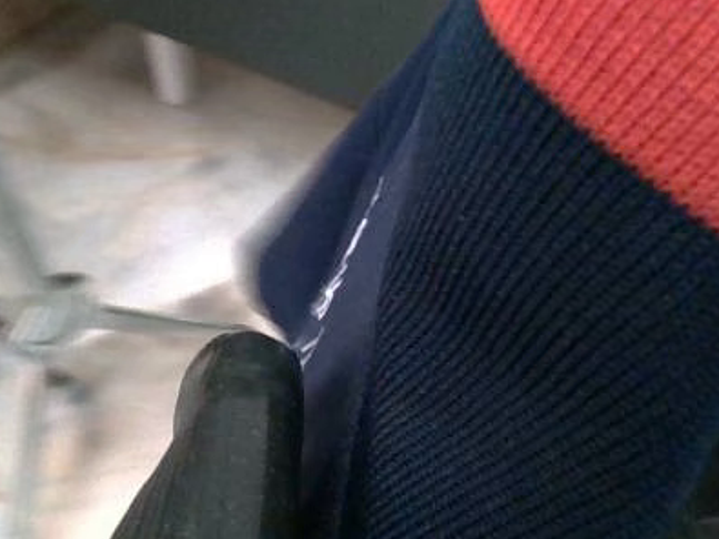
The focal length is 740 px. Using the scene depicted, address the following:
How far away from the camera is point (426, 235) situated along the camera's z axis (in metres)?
0.063

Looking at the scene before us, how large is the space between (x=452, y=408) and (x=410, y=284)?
11 millimetres

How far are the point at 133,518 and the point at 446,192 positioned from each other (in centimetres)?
4.0

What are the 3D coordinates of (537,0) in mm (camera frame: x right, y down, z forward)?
(14, -21, 60)

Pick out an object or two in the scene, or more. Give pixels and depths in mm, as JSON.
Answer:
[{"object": "navy knit garment", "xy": [539, 430], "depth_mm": 58}]

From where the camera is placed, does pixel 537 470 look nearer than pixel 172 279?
Yes

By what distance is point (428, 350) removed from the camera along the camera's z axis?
62 millimetres

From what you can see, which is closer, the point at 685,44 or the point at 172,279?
the point at 685,44

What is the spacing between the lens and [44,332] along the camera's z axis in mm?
595

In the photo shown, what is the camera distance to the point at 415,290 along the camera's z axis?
0.207 feet

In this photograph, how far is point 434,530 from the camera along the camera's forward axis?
5.9 cm

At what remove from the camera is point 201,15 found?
2.931ft

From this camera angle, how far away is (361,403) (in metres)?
0.067

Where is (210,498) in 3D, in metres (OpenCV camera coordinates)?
(-0.012, 0.019, 0.059)

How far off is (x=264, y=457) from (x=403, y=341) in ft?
0.053

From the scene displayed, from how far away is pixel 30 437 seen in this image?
0.621 metres
